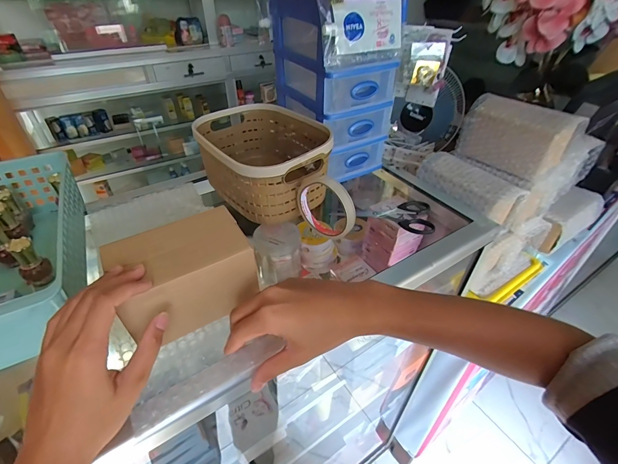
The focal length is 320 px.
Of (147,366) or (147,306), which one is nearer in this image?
(147,366)

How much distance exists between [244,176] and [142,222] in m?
0.169

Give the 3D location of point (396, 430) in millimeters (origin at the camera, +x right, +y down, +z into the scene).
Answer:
(274, 622, 1011)

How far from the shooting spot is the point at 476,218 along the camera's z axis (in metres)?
0.478

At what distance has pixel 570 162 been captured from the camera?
549 millimetres

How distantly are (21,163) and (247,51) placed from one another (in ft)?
4.733

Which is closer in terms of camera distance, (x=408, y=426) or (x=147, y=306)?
(x=147, y=306)

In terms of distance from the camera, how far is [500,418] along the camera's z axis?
3.802 feet

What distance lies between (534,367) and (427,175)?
14.14 inches

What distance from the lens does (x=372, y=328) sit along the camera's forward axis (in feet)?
0.901

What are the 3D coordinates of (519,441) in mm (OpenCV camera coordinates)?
(733, 731, 1124)

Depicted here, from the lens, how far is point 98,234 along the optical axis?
448 millimetres

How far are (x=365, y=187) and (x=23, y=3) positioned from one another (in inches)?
62.16

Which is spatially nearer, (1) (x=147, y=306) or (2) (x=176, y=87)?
(1) (x=147, y=306)

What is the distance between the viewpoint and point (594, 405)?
0.256 m

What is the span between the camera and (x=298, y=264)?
2.157 feet

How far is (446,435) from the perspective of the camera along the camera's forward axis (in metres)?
1.156

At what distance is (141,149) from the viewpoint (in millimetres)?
1643

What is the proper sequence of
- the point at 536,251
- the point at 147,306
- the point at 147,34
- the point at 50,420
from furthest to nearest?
the point at 147,34, the point at 536,251, the point at 147,306, the point at 50,420

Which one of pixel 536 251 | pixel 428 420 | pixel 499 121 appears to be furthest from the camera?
pixel 428 420

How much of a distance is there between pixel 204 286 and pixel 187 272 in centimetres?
2.2

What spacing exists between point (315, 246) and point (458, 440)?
101.3cm

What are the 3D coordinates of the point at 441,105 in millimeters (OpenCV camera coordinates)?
(577, -549, 1400)
